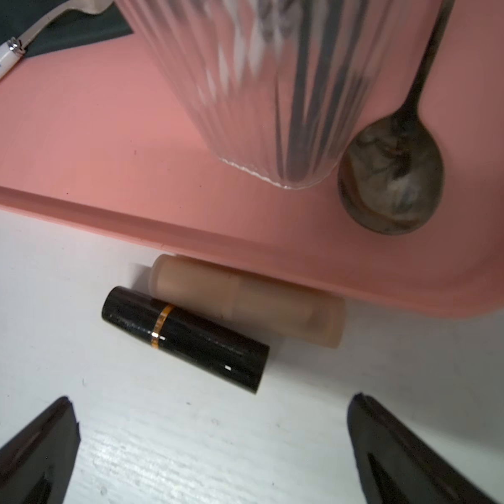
How big is the sideways gap from the hand to the beige tube at column 265, row 303, and which way? (in mm)
Answer: 21mm to the right
How far ahead of your fingertips is the beige tube at column 265, row 303, counting only the way the gripper faces? (in mm)
Answer: 35mm
In the wrist-mounted camera's picture, how far above or below the tool's aim does the beige tube at column 265, row 303 appear? (in mm)
Answer: 16mm up
